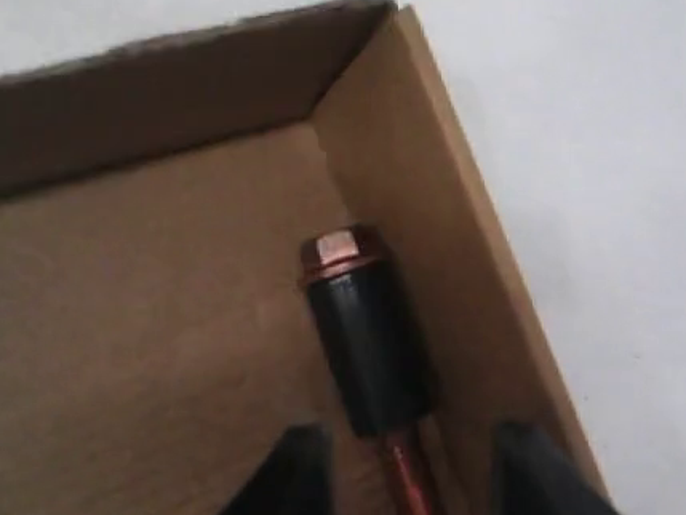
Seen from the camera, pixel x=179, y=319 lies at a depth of 17.8 centimetres.
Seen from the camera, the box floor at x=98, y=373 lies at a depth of 17.1 centimetres.
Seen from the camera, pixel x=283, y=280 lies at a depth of 18.8 centimetres.
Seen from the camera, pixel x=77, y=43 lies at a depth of 18.4 centimetres.
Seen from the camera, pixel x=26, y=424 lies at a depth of 16.6 centimetres.
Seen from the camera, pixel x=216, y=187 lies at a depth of 18.6 centimetres.
